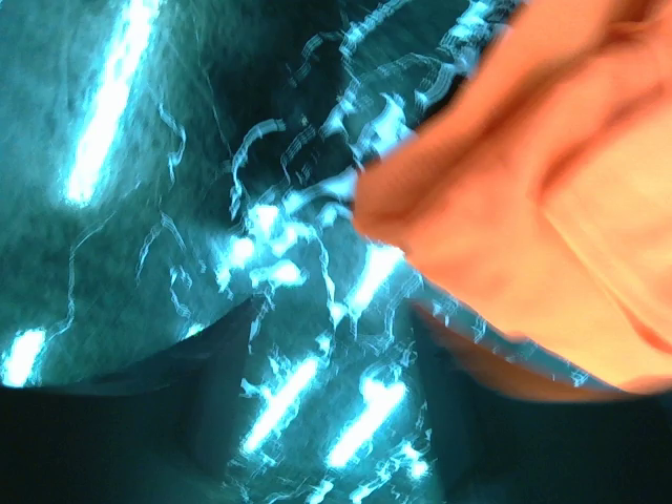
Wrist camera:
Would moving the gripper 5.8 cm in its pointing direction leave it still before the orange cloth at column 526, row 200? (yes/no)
No.
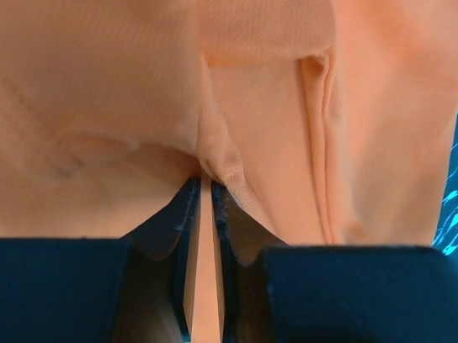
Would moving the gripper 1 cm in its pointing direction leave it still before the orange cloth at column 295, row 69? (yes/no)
Yes.
